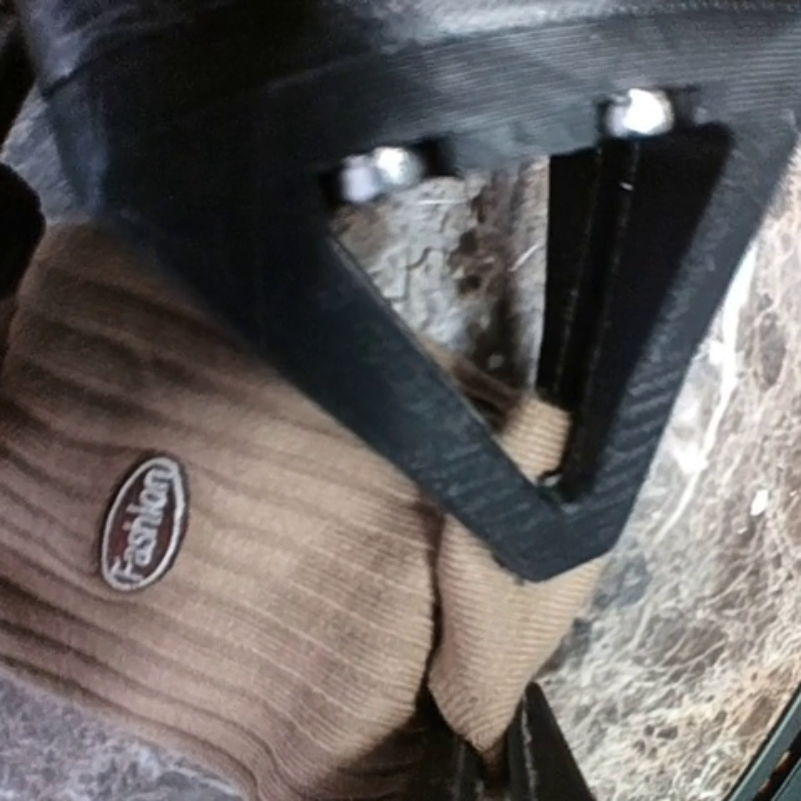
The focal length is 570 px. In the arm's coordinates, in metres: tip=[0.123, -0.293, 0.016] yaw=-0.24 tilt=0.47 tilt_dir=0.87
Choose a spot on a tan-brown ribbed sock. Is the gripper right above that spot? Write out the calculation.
Tan-brown ribbed sock: at (269, 654)
Spot straight below the gripper: (493, 705)
Error right in the image ≈ -0.037 m
Error up in the image ≈ 0.014 m
Image right, in the arm's axes = (cos(yaw), sin(yaw)) = (cos(-0.24), sin(-0.24)) = (0.971, -0.238)
Image up, in the arm's axes = (-sin(yaw), cos(yaw)) = (0.238, 0.971)
Move = error right × image right + error up × image up = -0.037 × (0.971, -0.238) + 0.014 × (0.238, 0.971) = (-0.033, 0.022) m
New position = tip + move = (0.123, -0.293) + (-0.033, 0.022) = (0.090, -0.271) m
Distance to move = √((-0.033)² + 0.022²) = 0.040 m
Lined up (within 0.02 m)? 0.040 ≥ 0.02, so no
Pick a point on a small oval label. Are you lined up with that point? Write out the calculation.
Small oval label: at (144, 529)
Spot straight below the gripper: (493, 705)
Error right in the image ≈ -0.059 m
Error up in the image ≈ 0.033 m
Image right, in the arm's axes = (cos(yaw), sin(yaw)) = (cos(-0.24), sin(-0.24)) = (0.971, -0.238)
Image up, in the arm's axes = (-sin(yaw), cos(yaw)) = (0.238, 0.971)
Move = error right × image right + error up × image up = -0.059 × (0.971, -0.238) + 0.033 × (0.238, 0.971) = (-0.049, 0.046) m
New position = tip + move = (0.123, -0.293) + (-0.049, 0.046) = (0.074, -0.247) m
Distance to move = √((-0.049)² + 0.046²) = 0.067 m
Lined up (within 0.02 m)? 0.067 ≥ 0.02, so no
